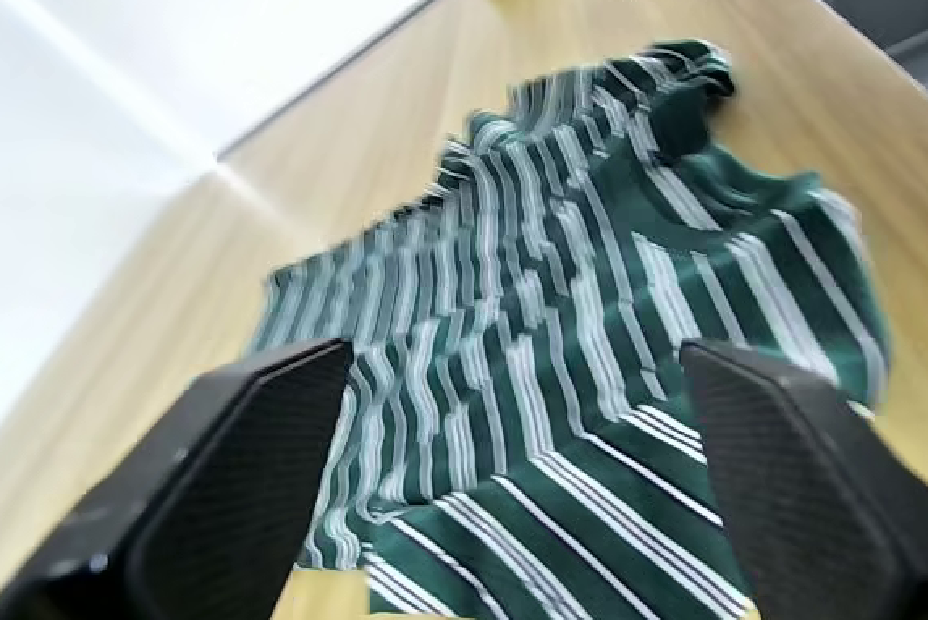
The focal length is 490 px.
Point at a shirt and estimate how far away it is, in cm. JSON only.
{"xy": [597, 293], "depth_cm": 23.1}
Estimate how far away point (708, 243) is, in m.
0.215
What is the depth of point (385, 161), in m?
0.475
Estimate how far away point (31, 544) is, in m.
0.372
